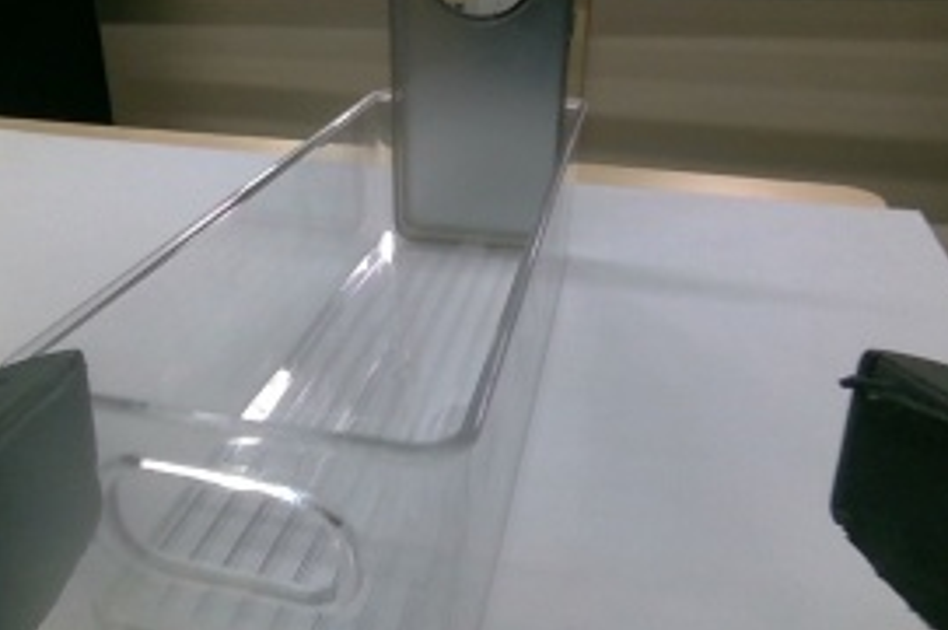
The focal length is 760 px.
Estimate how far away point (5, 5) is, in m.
1.332
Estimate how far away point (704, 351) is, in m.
0.286
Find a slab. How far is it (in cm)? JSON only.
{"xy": [477, 78], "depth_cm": 33.6}
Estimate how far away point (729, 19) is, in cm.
133.2
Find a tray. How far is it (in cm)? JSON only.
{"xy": [232, 236], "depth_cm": 23.9}
